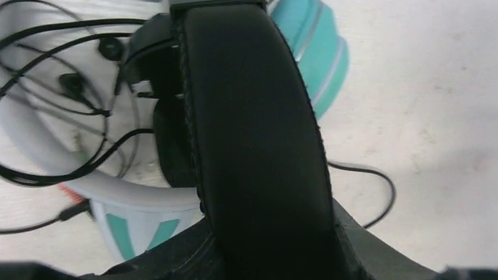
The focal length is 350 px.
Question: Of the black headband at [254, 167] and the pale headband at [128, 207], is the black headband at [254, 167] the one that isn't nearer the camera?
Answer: no

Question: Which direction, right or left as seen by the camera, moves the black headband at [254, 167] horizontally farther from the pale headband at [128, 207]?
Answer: right

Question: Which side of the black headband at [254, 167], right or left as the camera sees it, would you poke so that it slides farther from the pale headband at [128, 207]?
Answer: left

